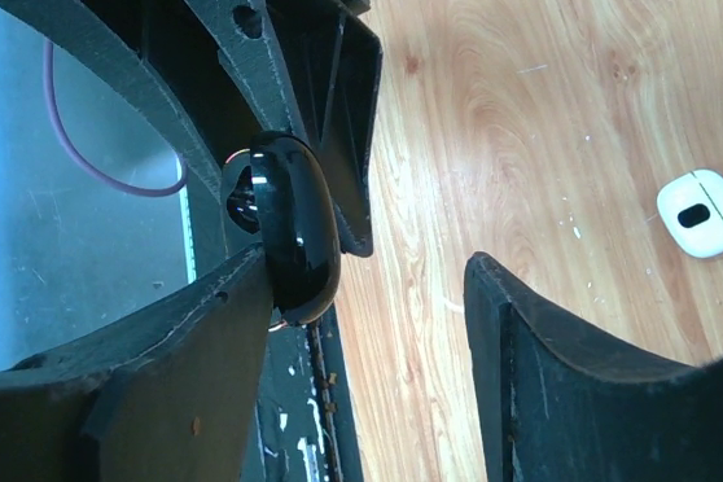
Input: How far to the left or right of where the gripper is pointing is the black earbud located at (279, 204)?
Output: 0.023 metres to the left, roughly.
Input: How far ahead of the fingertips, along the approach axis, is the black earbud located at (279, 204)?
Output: Still 0.008 metres.
